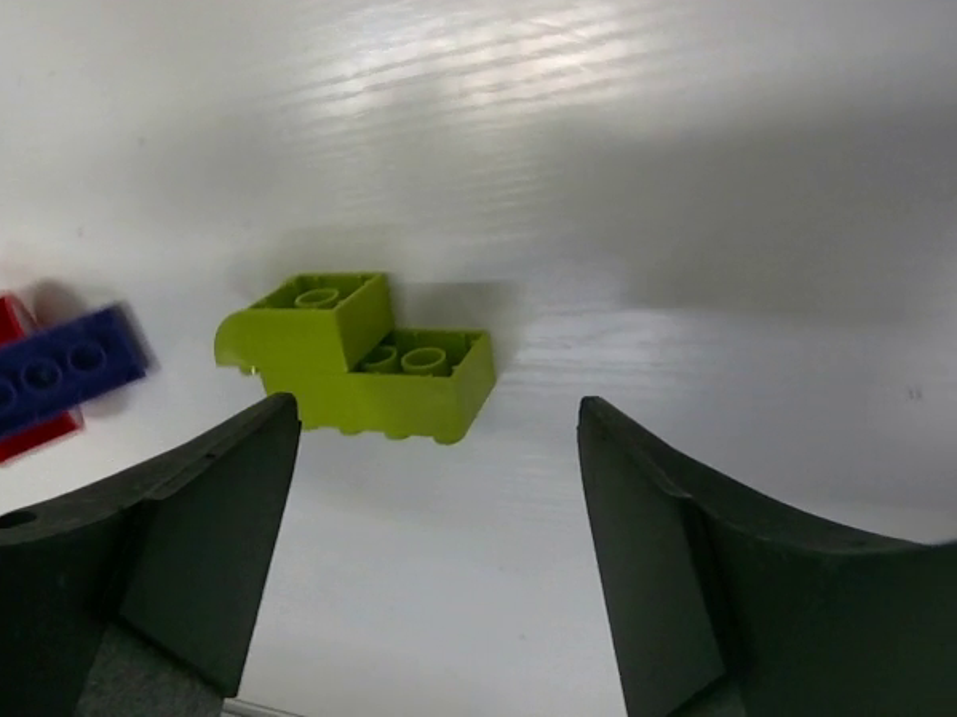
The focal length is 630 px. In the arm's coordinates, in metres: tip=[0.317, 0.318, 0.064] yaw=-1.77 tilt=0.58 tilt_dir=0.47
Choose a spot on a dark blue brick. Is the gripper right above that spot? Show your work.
Dark blue brick: pixel (3, 390)
Going straight down, the gripper lands at: (478, 359)
Gap right in the image ≈ -0.175 m
Gap up in the image ≈ -0.035 m
Image right, in the arm's axes = (cos(yaw), sin(yaw)) = (cos(-1.77), sin(-1.77)) = (-0.198, -0.980)
Image up, in the arm's axes = (-sin(yaw), cos(yaw)) = (0.980, -0.198)
Move = gap right × image right + gap up × image up = -0.175 × (-0.198, -0.980) + (-0.035) × (0.980, -0.198) = (0.000, 0.178) m
Target = tip + move = (0.317, 0.318) + (0.000, 0.178) = (0.317, 0.496) m
Distance to move = √(0.000² + 0.178²) = 0.178 m
Lined up (within 0.02 m)? 0.178 ≥ 0.02, so no
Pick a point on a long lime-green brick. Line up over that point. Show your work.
Long lime-green brick: pixel (273, 337)
Going straight down, the gripper lands at: (478, 359)
Gap right in the image ≈ -0.056 m
Gap up in the image ≈ 0.004 m
Image right, in the arm's axes = (cos(yaw), sin(yaw)) = (cos(-1.77), sin(-1.77)) = (-0.198, -0.980)
Image up, in the arm's axes = (-sin(yaw), cos(yaw)) = (0.980, -0.198)
Move = gap right × image right + gap up × image up = -0.056 × (-0.198, -0.980) + 0.004 × (0.980, -0.198) = (0.015, 0.054) m
Target = tip + move = (0.317, 0.318) + (0.015, 0.054) = (0.332, 0.372) m
Distance to move = √(0.015² + 0.054²) = 0.056 m
Lined up before moving (within 0.02 m)? 0.056 ≥ 0.02, so no
